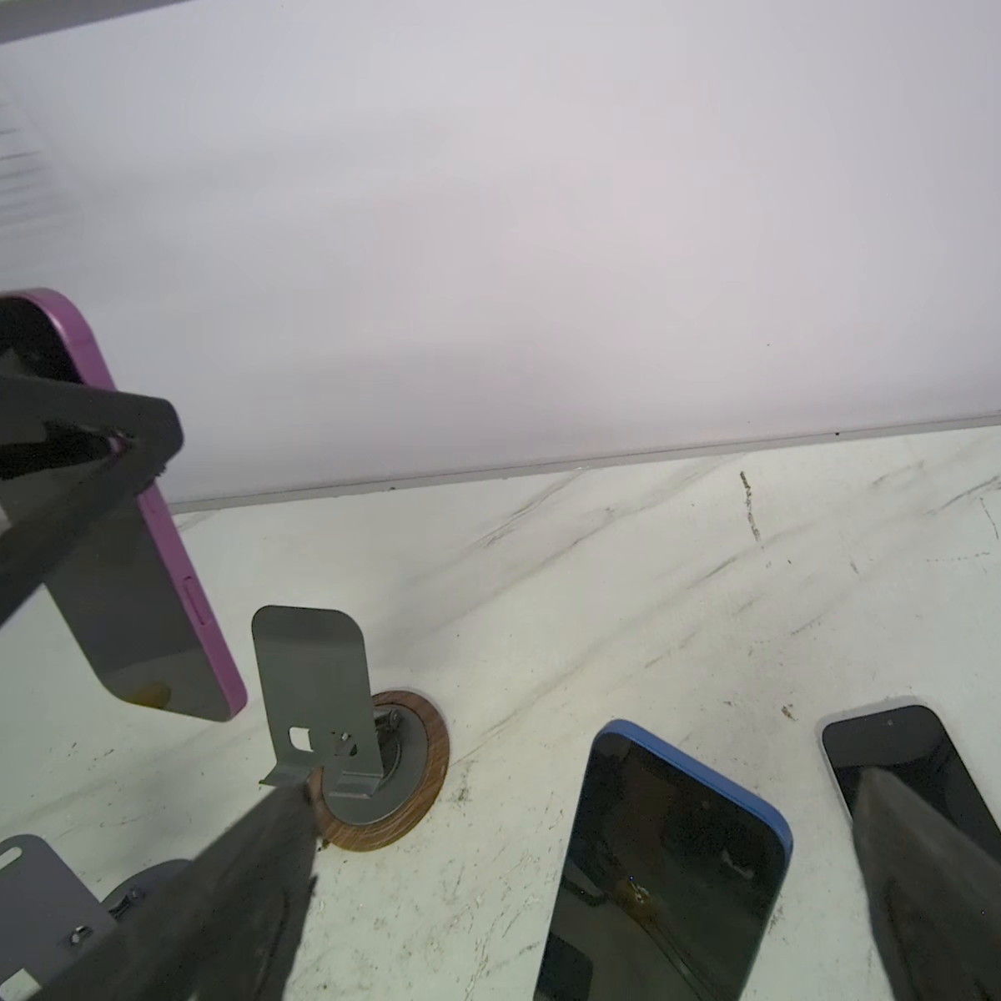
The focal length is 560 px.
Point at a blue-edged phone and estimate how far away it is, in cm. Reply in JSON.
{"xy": [678, 852], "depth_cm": 19.0}
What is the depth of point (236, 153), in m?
0.378
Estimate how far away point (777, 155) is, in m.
0.373
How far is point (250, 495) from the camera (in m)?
0.601
